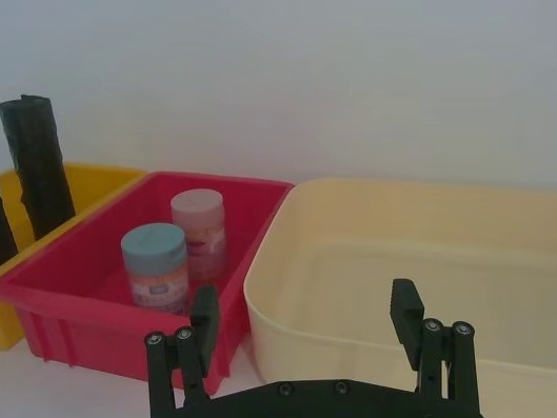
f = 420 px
<question>Please give distance of the point at (x=281, y=263) from the cream tub @ (x=454, y=265). I need it in centimetres. Digits only.</question>
<answer>18.2</answer>
